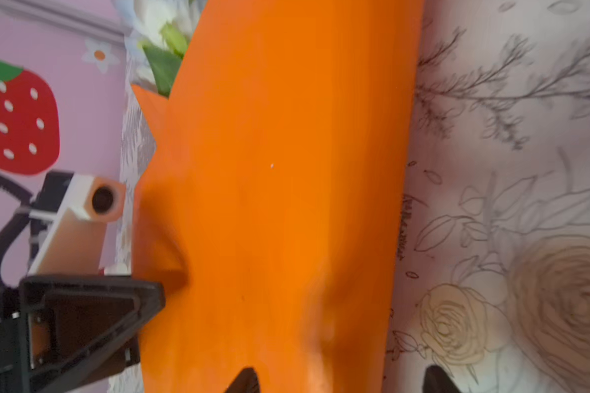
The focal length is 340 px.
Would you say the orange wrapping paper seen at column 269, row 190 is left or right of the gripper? left
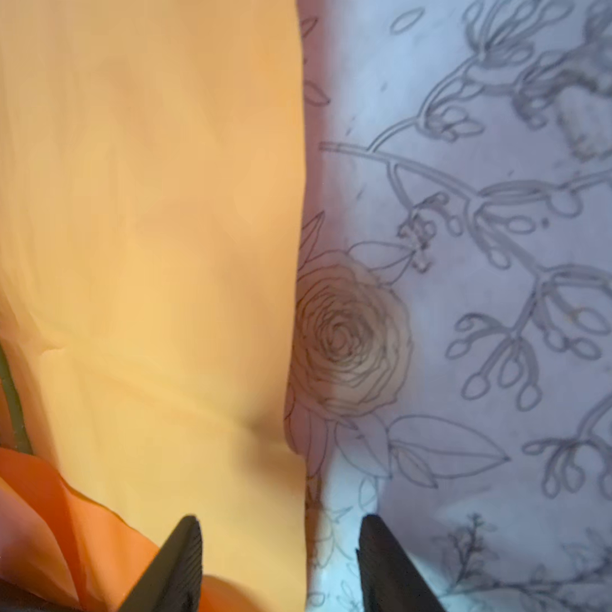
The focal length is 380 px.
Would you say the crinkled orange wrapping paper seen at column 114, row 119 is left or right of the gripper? left
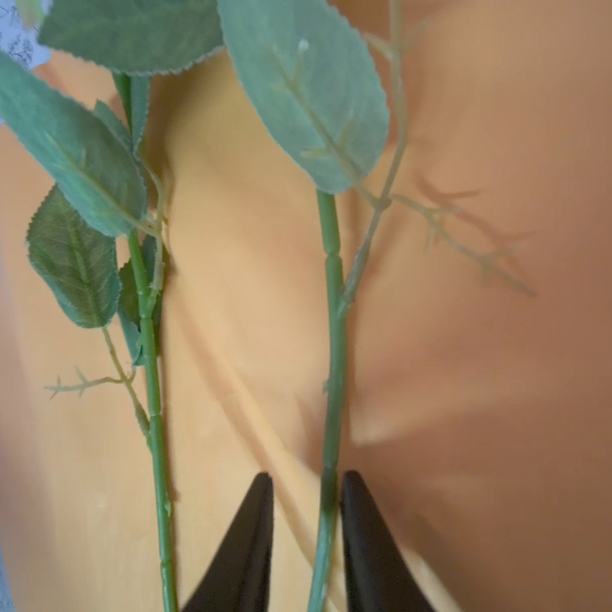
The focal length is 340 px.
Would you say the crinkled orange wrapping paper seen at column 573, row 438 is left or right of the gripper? right
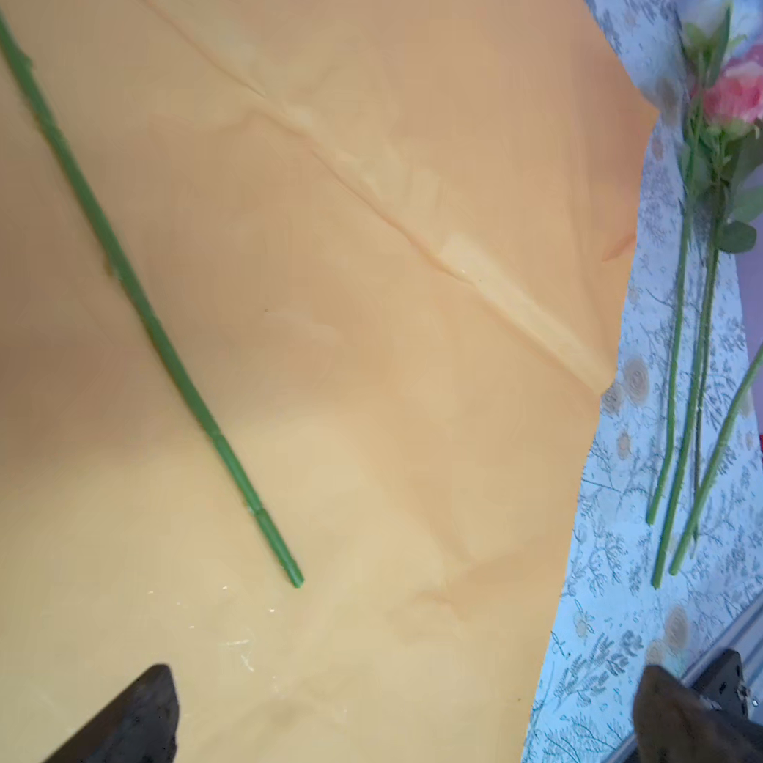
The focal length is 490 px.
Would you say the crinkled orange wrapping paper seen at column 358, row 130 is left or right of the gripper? left
